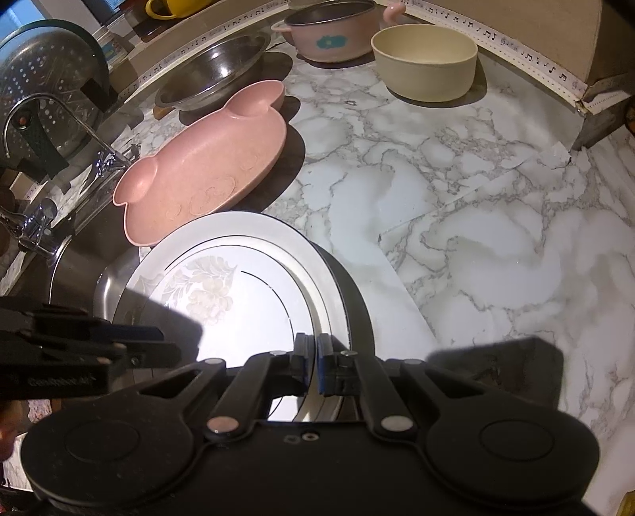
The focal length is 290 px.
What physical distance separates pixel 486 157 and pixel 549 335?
154 mm

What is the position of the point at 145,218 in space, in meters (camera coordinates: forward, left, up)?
(0.285, 0.179, 0.054)

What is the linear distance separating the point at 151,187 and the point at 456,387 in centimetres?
35.2

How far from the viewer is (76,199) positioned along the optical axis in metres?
0.425

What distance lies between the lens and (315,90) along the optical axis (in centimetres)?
31.2

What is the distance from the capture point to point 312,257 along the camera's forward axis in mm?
167

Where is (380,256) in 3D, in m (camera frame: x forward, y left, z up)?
(0.204, -0.048, 0.008)

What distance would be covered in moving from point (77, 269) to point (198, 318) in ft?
1.423

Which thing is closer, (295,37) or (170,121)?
(295,37)

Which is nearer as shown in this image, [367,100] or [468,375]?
[468,375]

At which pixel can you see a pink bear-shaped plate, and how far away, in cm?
[206, 170], 29.6 cm

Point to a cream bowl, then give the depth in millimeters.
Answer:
(424,64), 199 millimeters

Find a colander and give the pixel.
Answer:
[40, 71]

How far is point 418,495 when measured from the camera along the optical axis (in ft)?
0.118

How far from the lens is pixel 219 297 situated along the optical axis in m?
0.193

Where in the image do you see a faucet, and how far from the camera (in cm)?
(106, 147), 35.5 cm

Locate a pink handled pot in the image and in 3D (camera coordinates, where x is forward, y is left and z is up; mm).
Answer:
[329,35], at (270, -22, 272)

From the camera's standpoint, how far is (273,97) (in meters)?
0.291

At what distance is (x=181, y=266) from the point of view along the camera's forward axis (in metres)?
0.207

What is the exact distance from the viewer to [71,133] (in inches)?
15.06

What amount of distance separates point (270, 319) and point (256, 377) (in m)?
0.095

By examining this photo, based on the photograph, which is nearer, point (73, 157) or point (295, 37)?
point (295, 37)

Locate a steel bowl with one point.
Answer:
(214, 71)
